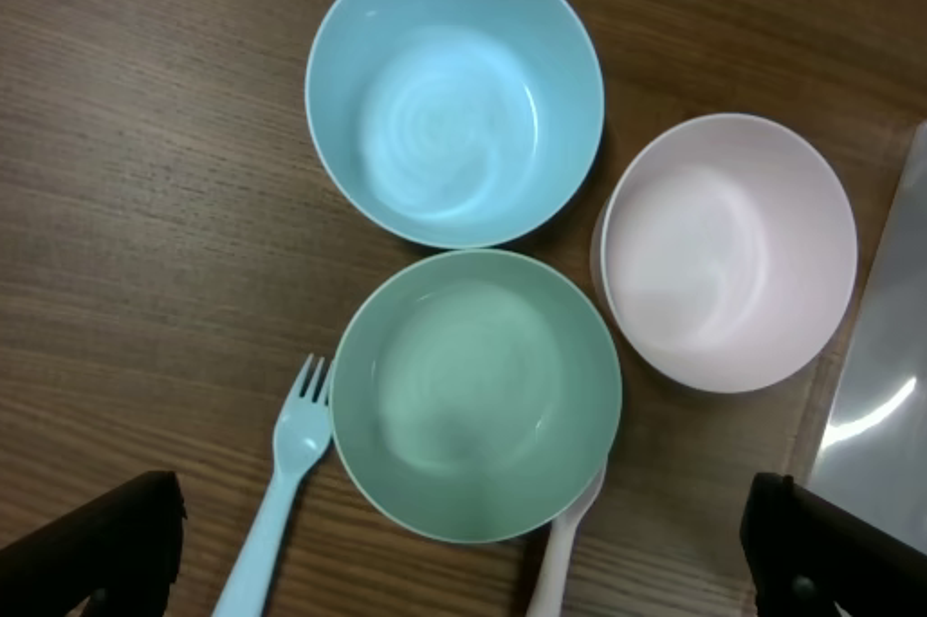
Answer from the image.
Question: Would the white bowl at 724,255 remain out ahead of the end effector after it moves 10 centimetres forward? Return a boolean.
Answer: true

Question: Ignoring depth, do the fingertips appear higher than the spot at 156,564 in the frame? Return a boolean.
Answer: true

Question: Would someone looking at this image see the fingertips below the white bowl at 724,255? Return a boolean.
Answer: true

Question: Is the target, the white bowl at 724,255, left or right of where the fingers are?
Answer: right

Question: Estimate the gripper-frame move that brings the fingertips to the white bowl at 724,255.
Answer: 13.1 centimetres to the right, 4.0 centimetres down, 20.4 centimetres forward

